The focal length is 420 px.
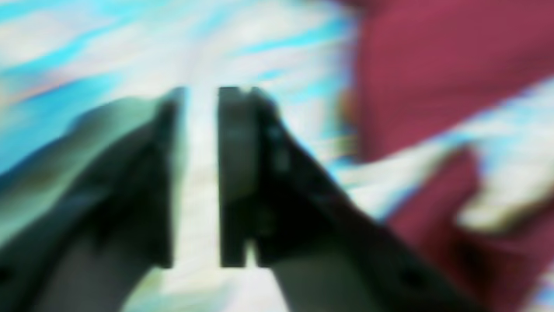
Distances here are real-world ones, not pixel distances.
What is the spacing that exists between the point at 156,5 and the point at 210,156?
0.170 ft

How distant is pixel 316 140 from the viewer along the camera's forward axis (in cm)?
16.6

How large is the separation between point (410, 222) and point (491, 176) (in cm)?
5.8

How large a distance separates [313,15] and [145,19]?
6.1 cm

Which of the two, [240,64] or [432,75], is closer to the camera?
[240,64]

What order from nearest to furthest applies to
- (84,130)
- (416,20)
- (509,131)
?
(84,130)
(416,20)
(509,131)

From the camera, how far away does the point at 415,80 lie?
7.40 inches

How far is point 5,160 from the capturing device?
0.356ft

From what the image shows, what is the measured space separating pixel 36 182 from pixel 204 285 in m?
0.070

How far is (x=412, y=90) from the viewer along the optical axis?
18.8cm

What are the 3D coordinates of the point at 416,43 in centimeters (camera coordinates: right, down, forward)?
(5.7, -4.7, 18.3)

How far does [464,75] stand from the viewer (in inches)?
8.07

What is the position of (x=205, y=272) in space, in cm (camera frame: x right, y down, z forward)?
(-2.6, 4.2, 15.3)

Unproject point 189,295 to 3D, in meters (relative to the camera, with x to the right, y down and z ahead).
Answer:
(-0.032, 0.050, 0.151)

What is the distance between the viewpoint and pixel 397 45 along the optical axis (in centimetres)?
17.8

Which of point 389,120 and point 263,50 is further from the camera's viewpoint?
point 389,120

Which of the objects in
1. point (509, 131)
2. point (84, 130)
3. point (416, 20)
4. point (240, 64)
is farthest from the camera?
point (509, 131)

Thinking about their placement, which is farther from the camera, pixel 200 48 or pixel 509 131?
pixel 509 131

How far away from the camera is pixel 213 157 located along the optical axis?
142mm

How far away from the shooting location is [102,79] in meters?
0.118

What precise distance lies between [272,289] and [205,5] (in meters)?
0.112

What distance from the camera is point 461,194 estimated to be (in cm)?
22.3
